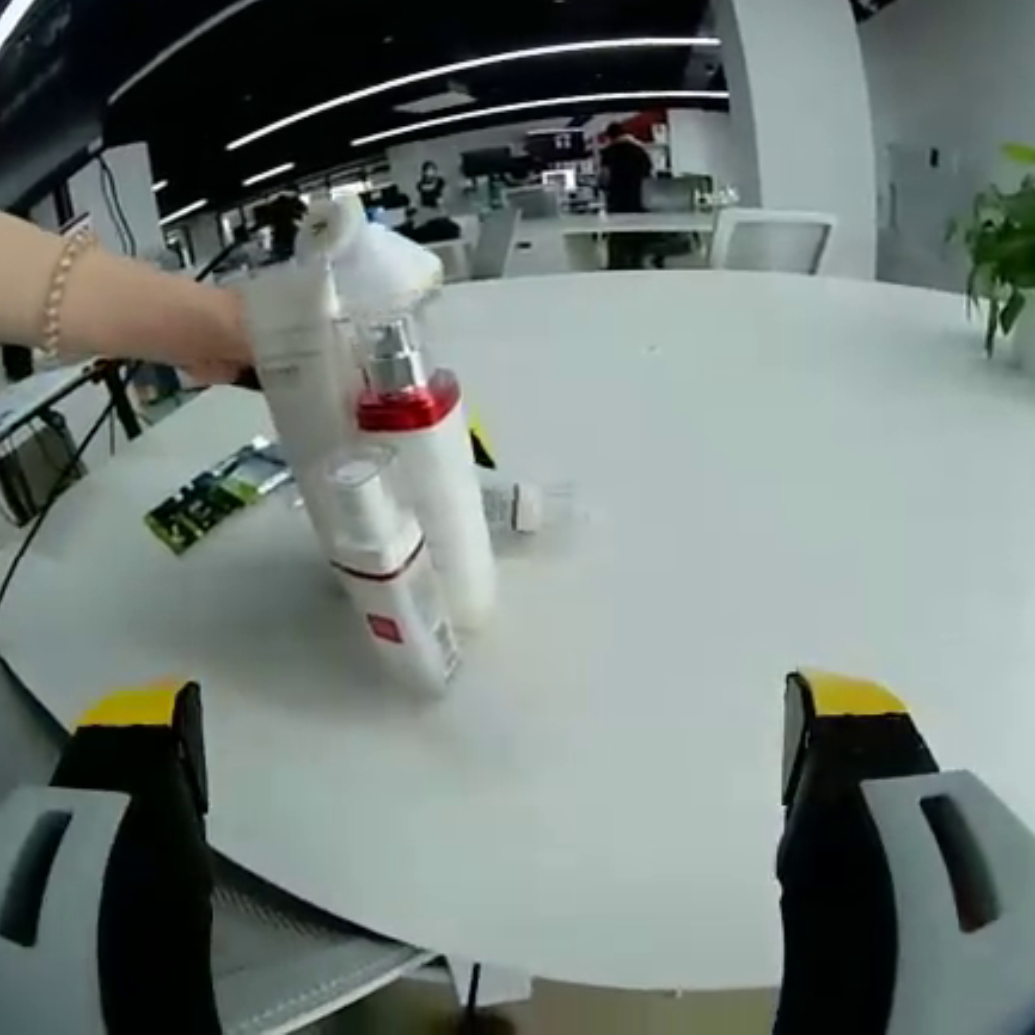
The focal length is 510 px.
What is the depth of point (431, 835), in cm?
15.8
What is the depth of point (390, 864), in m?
0.146
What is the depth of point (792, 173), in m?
2.006
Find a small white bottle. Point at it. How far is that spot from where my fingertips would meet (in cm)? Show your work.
Where the fingertips would meet: pixel (534, 669), depth ~ 12.8 cm
Small white bottle: pixel (374, 546), depth ~ 17.5 cm
Ahead = object depth - fingertip depth = 17.5 - 12.8 = 4.7 cm
Right of the fingertips ~ -5.3 cm
Down from the fingertips ~ -2.6 cm
Total distance = sqrt(ahead**2 + right**2 + down**2) = sqrt(4.7**2 + (-5.3)**2 + (-2.6)**2) = 7.5 cm
